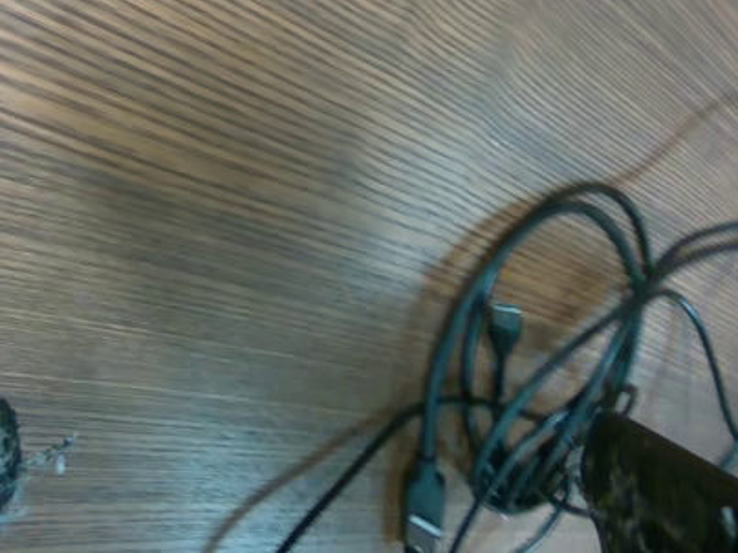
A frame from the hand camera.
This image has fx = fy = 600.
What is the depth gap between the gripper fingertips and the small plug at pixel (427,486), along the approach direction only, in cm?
7.8

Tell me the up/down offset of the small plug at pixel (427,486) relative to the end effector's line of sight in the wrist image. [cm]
down 10.4

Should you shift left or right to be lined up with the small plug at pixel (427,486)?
right

